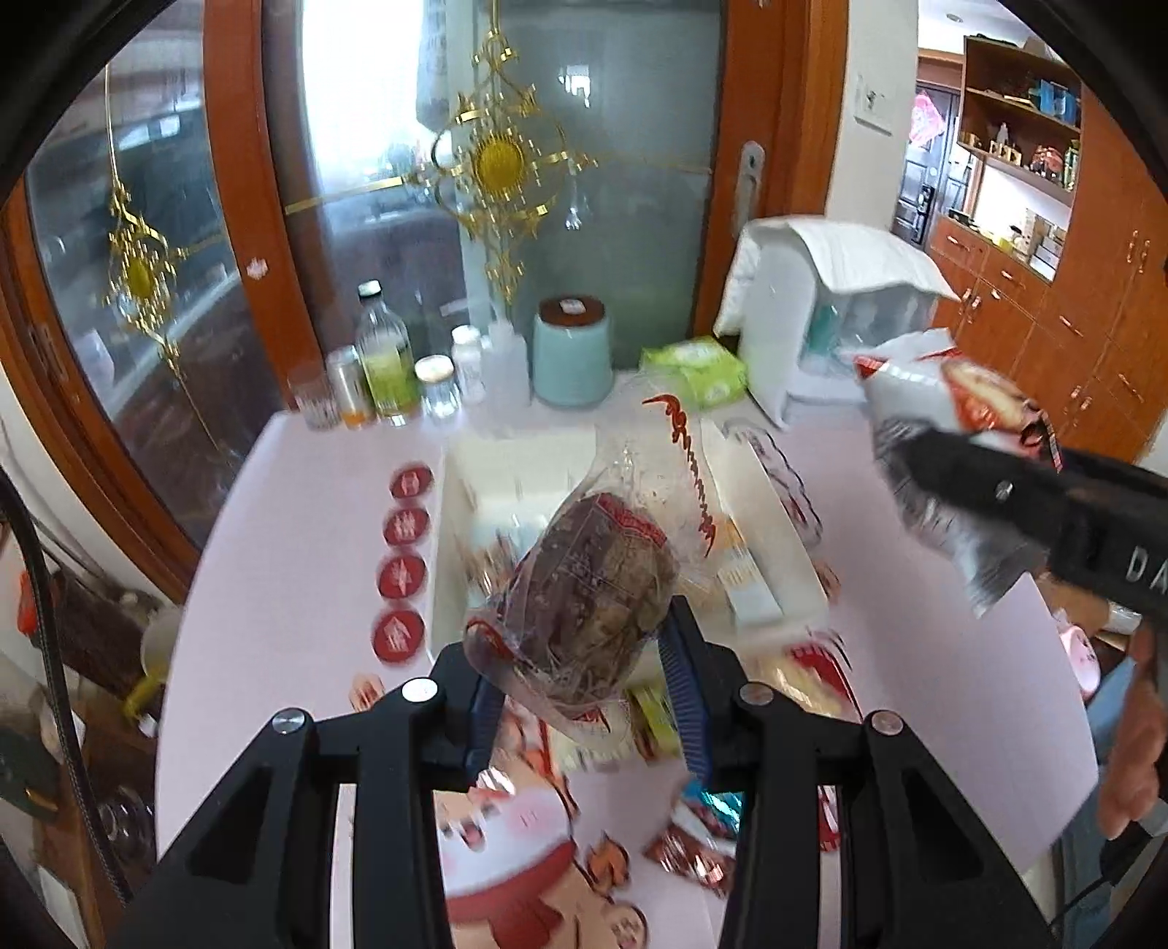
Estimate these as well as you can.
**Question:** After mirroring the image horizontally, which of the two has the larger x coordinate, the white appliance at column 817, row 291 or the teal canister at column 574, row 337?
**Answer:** The teal canister.

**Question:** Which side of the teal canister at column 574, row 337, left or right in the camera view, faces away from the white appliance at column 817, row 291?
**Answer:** Left.

